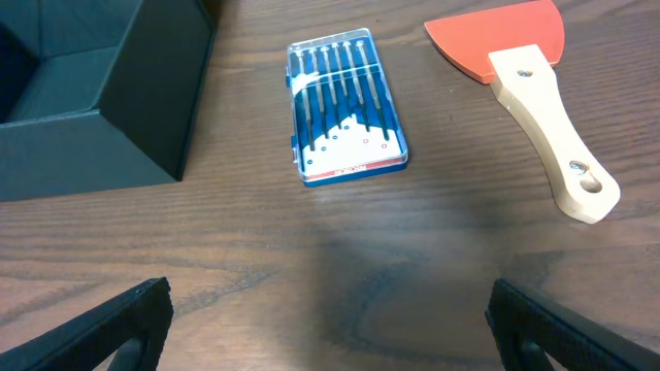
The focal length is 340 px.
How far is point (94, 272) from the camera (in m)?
0.21
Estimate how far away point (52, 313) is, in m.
0.20
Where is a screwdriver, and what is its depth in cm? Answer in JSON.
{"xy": [361, 42], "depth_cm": 27.3}
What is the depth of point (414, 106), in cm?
24.3
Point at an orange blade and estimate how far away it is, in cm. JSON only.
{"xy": [507, 27], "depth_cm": 25.0}
